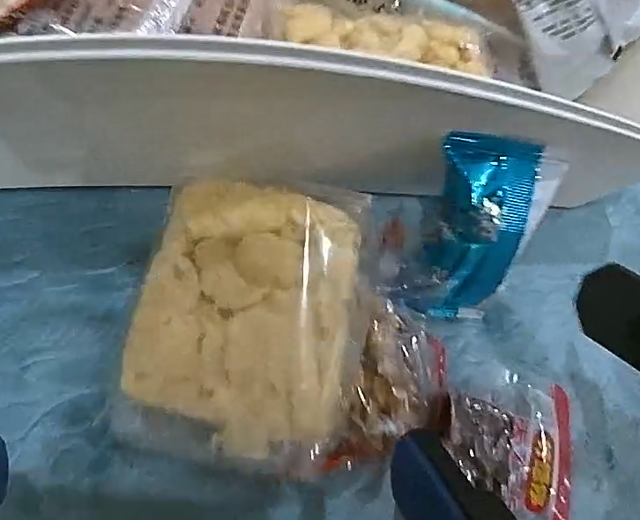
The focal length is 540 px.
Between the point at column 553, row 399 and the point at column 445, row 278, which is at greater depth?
the point at column 553, row 399
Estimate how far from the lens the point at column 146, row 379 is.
13.4 cm
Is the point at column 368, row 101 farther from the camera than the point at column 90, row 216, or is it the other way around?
the point at column 90, row 216
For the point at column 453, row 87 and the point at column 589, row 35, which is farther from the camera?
the point at column 589, row 35
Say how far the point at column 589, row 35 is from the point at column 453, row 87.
12.7 cm
